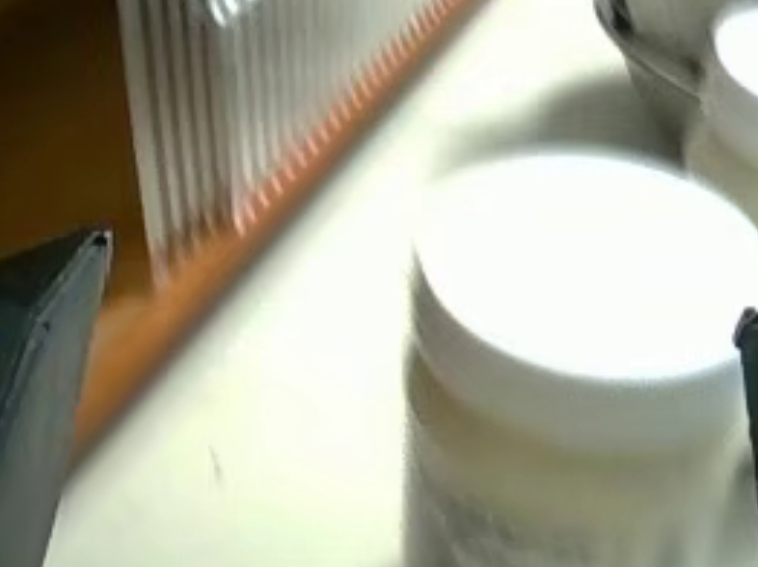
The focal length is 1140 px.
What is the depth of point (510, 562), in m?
0.176
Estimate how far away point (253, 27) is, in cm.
27.0
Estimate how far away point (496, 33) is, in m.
0.447
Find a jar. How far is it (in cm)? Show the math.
Location: (588, 284)
Opposite edges: (410, 410), (731, 484)
Apparent size = √((731 - 410)² + (484 - 410)²) = 329 px
Actual size ≈ 5.0 cm
Distance from the camera = focal length · actual size / apparent size = 1140 · 5.0 / 329 = 17.3 cm
